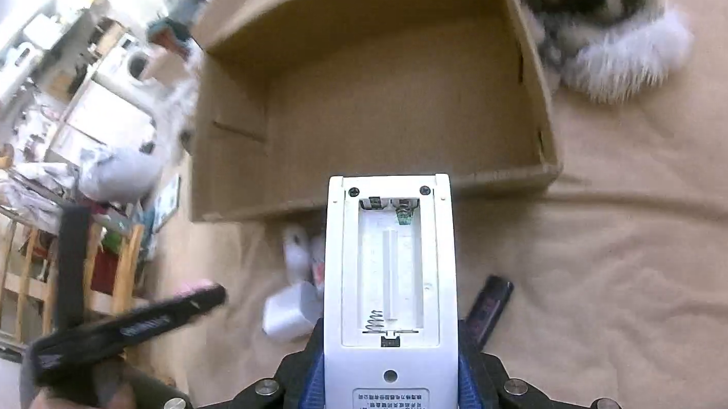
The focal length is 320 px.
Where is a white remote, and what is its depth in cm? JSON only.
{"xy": [390, 292], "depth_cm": 10.8}
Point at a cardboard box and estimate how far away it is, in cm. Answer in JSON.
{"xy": [376, 47], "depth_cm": 25.6}
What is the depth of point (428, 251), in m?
0.11
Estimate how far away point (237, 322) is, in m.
0.27
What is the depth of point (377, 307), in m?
0.11
